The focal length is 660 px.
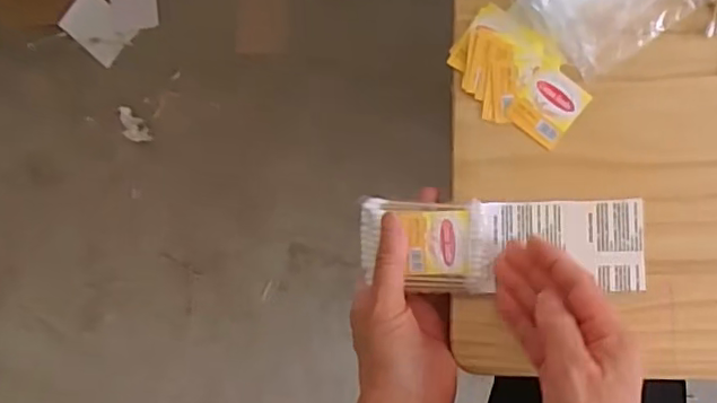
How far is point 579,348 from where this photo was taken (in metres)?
0.324

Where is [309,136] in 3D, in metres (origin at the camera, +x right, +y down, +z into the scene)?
(-0.069, -0.094, 0.991)

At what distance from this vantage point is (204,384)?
3.172 feet

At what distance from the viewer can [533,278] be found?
38.6 centimetres

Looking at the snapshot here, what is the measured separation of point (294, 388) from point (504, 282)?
60.5 cm

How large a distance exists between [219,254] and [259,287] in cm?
7.8

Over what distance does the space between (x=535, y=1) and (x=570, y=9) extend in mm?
22

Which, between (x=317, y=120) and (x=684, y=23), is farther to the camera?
(x=317, y=120)

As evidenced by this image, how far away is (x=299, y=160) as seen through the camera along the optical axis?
989 millimetres

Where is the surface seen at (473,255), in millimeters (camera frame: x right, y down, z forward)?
(72, 34, 402)

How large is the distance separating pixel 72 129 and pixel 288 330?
0.439 metres

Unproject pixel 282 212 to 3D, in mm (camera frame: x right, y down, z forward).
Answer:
(-109, 19, 987)

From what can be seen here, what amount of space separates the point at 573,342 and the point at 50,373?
92.1cm

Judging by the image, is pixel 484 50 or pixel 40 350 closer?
pixel 484 50

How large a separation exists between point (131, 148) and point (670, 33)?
31.55 inches

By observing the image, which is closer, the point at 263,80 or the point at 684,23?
the point at 684,23

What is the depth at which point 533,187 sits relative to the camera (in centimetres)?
41.9

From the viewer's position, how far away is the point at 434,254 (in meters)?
0.407

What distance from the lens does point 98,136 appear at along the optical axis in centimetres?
101.6

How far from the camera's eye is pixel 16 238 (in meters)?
1.053

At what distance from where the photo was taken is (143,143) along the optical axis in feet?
3.309
